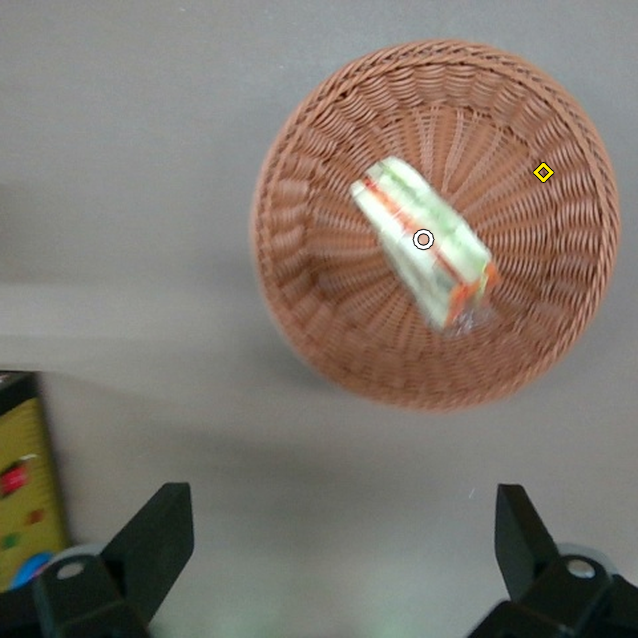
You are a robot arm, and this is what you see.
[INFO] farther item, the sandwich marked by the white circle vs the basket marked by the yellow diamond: the basket
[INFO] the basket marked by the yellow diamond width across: 287 millimetres
